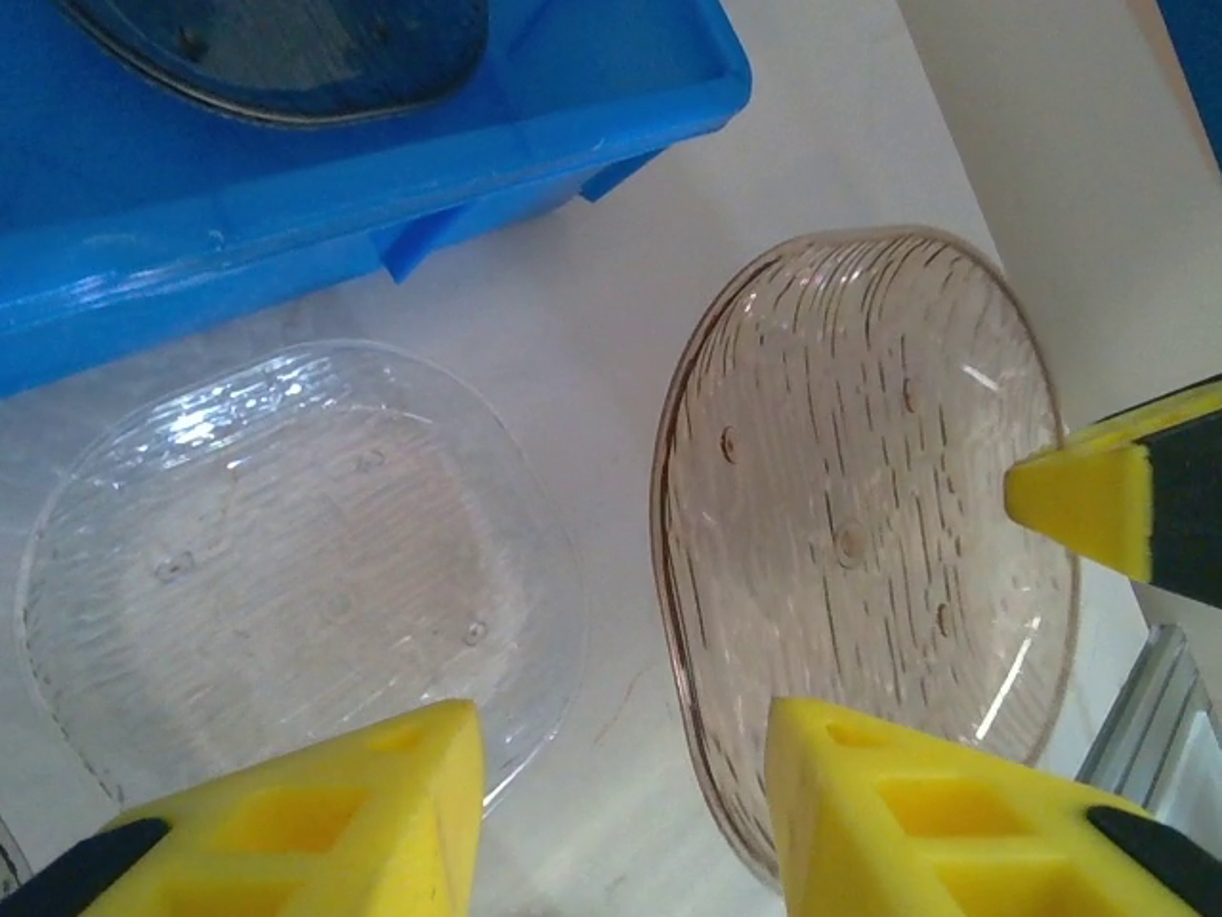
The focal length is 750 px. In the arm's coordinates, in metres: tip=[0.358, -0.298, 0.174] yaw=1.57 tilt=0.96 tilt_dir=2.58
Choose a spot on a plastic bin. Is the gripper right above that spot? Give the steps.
Plastic bin: at (159, 218)
Going straight down, the gripper lands at: (296, 721)
Offset right in the picture: about -0.059 m
Offset up in the picture: about 0.083 m
Picture right, in the arm's axes = (cos(yaw), sin(yaw)) = (cos(1.57), sin(1.57)) = (0.001, 1.000)
Picture up, in the arm's axes = (-sin(yaw), cos(yaw)) = (-1.000, 0.001)
Move = offset right * picture right + offset up * picture up = -0.059 * (0.001, 1.000) + 0.083 * (-1.000, 0.001) = (-0.083, -0.059) m
New position = tip + move = (0.358, -0.298) + (-0.083, -0.059) = (0.275, -0.357) m
Length of the move = sqrt((-0.083)^2 + (-0.059)^2) = 0.102 m
Lined up (within 0.02 m)? 0.102 >= 0.02, so no
